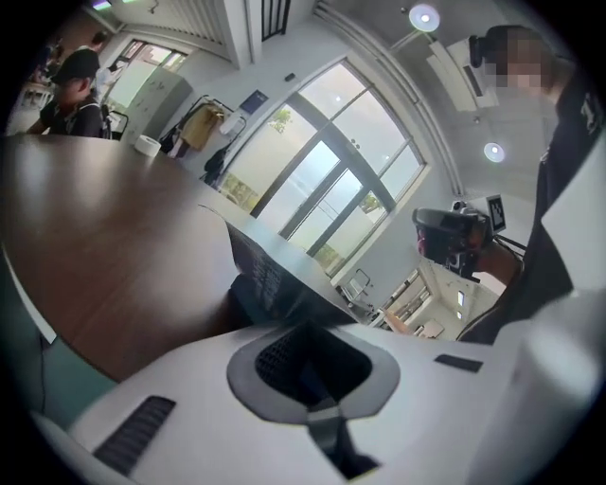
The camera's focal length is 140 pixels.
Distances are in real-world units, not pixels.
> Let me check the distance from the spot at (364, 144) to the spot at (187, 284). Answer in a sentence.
The straight-line distance between the spot at (364, 144) and the spot at (187, 284) is 12.6 ft.
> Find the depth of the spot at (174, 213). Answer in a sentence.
Along the camera's viewing axis, the spot at (174, 213) is 0.9 ft out.
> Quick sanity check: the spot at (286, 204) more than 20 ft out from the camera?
No
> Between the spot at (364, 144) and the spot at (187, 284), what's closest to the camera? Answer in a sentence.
Depth-wise, of the spot at (364, 144) and the spot at (187, 284), the nearer is the spot at (187, 284).
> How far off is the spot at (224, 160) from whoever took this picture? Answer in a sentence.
The depth of the spot at (224, 160) is 6.9 ft.
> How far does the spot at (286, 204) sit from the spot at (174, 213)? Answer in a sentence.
Measured point to point, the spot at (174, 213) and the spot at (286, 204) are 9.2 ft apart.
